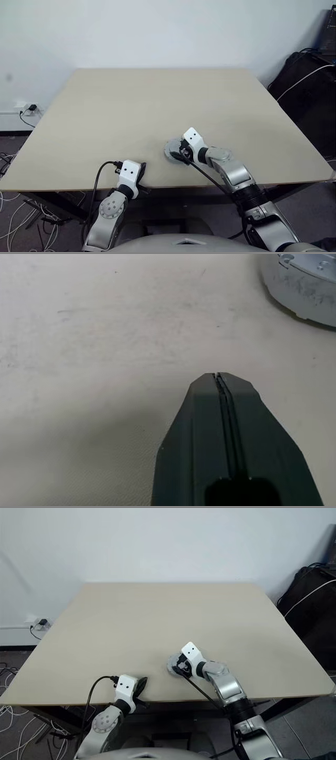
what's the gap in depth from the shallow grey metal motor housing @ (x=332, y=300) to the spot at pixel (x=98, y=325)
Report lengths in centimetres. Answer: 2.8
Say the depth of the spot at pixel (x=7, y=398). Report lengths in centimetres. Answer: 13.7
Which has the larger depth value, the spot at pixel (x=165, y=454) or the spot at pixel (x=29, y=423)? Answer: spot at pixel (x=29, y=423)
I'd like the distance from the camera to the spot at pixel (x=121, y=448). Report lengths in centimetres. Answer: 11.9
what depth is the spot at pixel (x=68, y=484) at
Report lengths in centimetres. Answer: 11.2
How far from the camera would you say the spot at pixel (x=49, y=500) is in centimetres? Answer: 10.9
